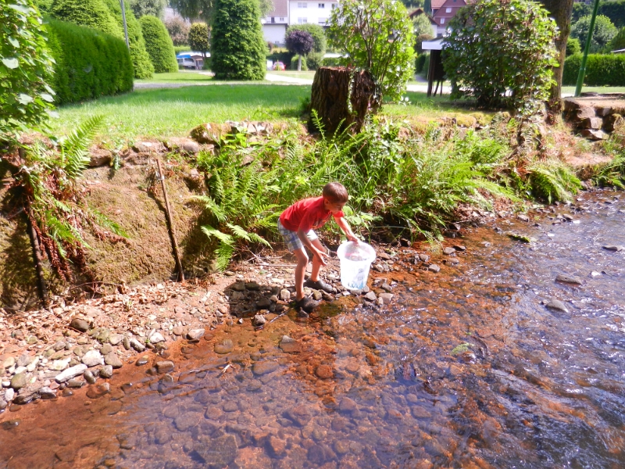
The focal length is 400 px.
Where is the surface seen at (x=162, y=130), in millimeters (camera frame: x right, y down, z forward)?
(-1797, -1237, 4738)

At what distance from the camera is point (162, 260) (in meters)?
4.10

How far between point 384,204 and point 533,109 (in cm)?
499

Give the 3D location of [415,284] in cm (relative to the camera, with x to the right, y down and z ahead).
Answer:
(116, 56, 450)

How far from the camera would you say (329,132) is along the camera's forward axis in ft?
19.3

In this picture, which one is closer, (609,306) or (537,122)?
(609,306)

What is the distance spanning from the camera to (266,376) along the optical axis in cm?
314

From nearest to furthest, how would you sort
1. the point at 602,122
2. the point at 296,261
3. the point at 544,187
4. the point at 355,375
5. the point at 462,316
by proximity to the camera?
1. the point at 355,375
2. the point at 462,316
3. the point at 296,261
4. the point at 544,187
5. the point at 602,122

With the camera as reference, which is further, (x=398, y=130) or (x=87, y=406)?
(x=398, y=130)

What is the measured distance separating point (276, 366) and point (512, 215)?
520cm

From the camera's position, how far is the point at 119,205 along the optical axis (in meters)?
3.94

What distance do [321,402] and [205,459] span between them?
87 cm

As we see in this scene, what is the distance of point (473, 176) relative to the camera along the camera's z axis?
6348mm

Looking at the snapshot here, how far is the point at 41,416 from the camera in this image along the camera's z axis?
8.93ft

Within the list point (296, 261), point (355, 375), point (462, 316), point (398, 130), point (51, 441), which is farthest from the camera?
point (398, 130)

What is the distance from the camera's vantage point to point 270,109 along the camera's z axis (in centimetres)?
662

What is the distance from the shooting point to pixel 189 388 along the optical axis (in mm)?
2994

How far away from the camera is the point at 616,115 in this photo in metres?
9.52

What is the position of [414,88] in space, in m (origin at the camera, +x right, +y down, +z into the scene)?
(3.75, -5.35, 14.57)

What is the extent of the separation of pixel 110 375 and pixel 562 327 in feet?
13.0

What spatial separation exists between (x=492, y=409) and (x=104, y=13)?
689 inches

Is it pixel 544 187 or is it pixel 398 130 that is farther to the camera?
pixel 544 187

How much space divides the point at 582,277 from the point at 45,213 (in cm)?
561
